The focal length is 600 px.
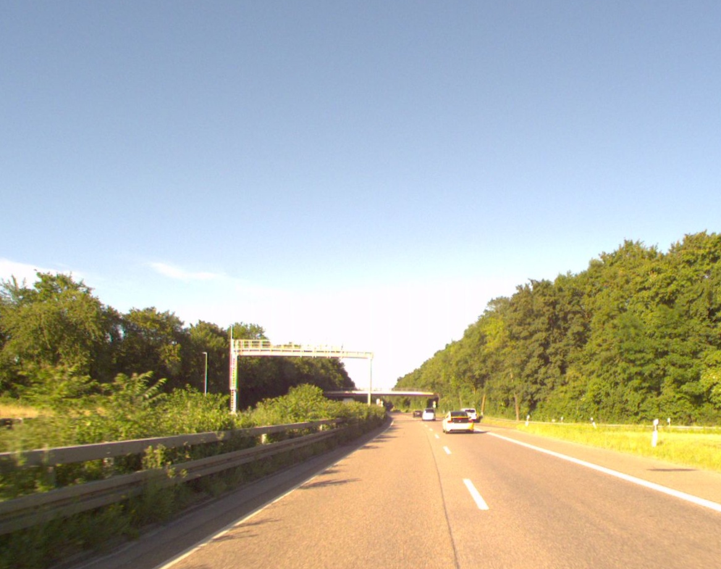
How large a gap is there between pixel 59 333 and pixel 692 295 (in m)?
73.4

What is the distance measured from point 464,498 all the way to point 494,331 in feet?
185

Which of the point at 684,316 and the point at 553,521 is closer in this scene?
the point at 553,521

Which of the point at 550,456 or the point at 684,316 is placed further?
the point at 684,316

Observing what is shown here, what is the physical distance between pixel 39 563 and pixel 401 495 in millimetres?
5920

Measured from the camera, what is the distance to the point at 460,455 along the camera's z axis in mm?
19073

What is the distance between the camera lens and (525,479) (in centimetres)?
1210

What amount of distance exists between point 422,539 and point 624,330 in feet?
135

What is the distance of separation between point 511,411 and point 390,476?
59.1 m

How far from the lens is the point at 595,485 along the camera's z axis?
1083cm

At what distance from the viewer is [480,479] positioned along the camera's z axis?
483 inches

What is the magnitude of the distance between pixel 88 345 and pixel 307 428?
70.1 meters

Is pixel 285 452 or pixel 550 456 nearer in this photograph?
pixel 285 452

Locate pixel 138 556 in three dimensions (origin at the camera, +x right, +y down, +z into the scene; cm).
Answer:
(-232, 283, 623)

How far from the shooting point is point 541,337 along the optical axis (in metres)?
57.6

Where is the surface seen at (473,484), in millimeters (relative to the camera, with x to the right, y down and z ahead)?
(2314, 3968, 11497)

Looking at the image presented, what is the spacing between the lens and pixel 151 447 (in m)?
8.63

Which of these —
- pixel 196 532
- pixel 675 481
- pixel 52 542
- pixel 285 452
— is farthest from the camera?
pixel 285 452

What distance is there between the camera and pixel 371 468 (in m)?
15.5

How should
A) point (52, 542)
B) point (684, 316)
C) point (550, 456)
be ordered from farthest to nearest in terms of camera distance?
point (684, 316), point (550, 456), point (52, 542)

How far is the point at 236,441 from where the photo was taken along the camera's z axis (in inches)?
496

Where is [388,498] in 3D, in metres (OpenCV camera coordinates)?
(0.50, 3.63, 9.93)

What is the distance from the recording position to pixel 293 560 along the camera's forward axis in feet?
19.1
